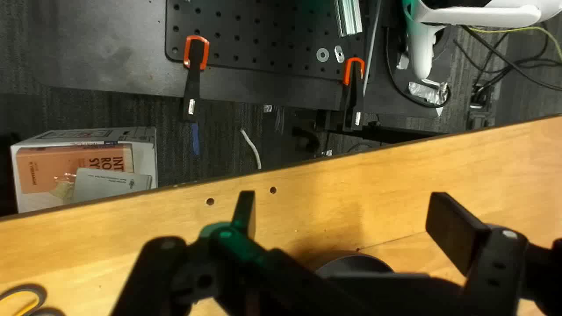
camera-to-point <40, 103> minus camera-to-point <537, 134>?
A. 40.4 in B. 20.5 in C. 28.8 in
B. 20.5 in
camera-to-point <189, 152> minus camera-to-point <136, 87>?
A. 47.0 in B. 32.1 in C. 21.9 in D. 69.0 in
B. 32.1 in
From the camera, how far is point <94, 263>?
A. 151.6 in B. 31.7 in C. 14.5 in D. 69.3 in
C. 14.5 in
